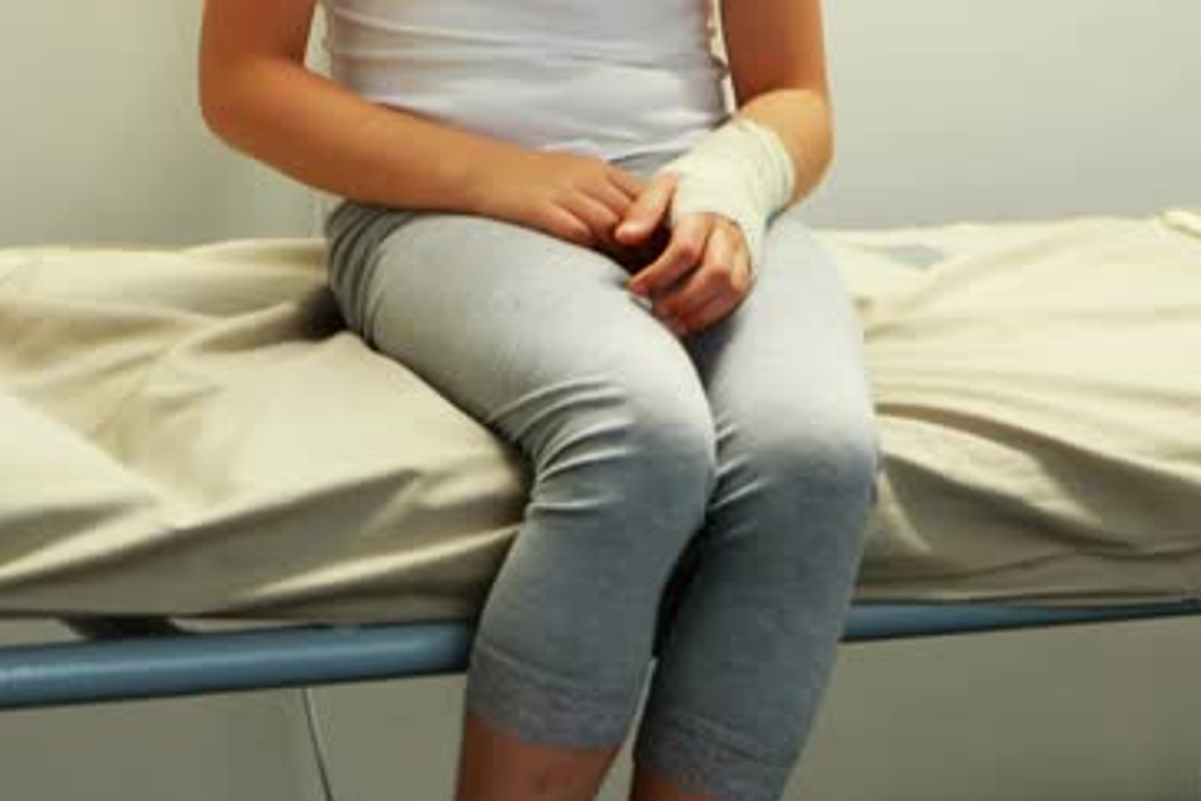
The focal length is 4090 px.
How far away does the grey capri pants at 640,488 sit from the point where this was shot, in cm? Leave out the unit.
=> 241.0
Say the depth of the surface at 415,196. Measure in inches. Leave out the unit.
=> 105.5
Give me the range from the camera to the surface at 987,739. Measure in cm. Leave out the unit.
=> 351.5
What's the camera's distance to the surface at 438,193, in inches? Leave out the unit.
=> 105.1
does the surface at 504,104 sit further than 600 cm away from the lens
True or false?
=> false
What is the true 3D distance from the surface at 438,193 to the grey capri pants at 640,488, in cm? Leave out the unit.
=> 35.1
